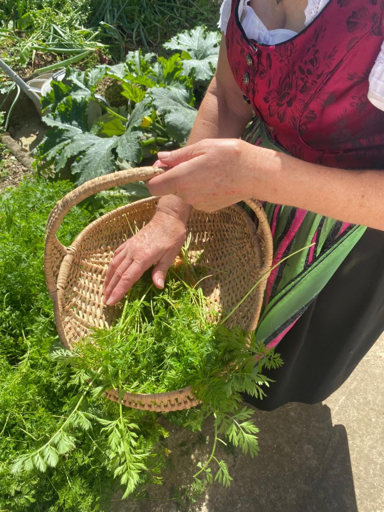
How wide is the wicker basket from the gripper's point of view (centimetres)? -> 40.4 centimetres.
